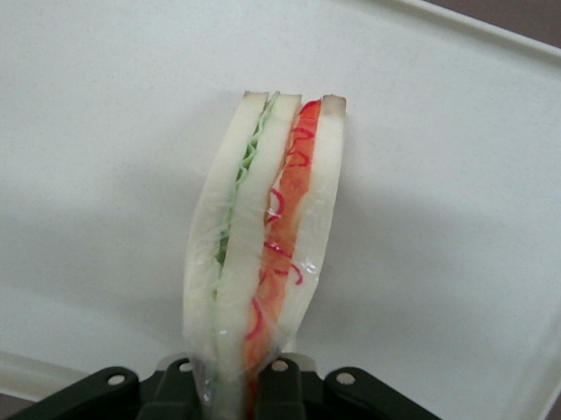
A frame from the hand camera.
> Tell me how far into the scene the spot at (417,220) sits, measured from the camera. [cm] Digits only.
21.6
> Which one is closer up, the spot at (325,234) or the spot at (6,76)?
spot at (325,234)
> What distance separates the spot at (474,47) from the camera in cm? Digits only.
19.4
> Tell me the distance from the viewpoint to the spot at (402,49). [cm] Digits only.
19.5
> Distance of the spot at (386,192) from the lens in cm? Digits only.
21.2
> How far does the spot at (287,83) lie from the point of view of this shot in cm? Digits only.
19.8
> what's the real distance the spot at (474,47) to the spot at (287,83)
[cm] Digits only.
9.4
